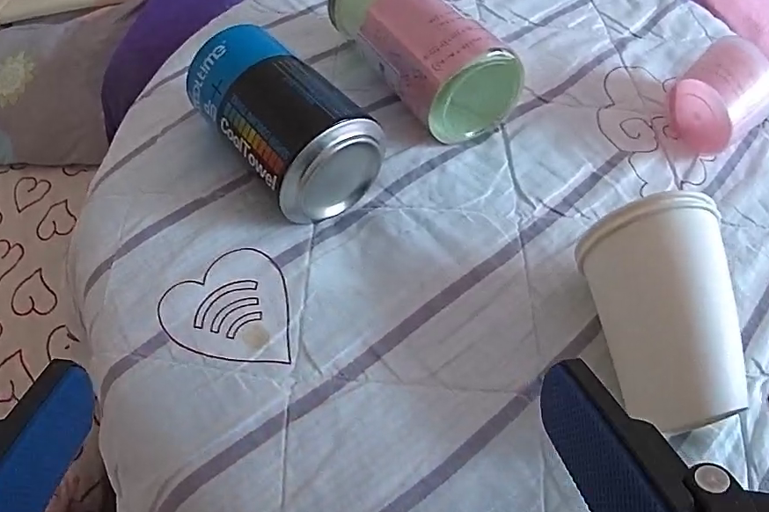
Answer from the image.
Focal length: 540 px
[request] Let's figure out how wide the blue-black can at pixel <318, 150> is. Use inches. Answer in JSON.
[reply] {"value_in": 2.3}
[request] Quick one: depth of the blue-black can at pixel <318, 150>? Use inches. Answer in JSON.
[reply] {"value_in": 9.8}
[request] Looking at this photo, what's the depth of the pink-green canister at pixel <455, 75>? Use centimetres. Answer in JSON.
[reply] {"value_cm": 27.5}
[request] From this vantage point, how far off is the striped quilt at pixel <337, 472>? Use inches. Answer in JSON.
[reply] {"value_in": 8.0}
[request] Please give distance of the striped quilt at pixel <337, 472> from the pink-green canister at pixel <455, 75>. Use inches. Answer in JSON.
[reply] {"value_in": 8.0}
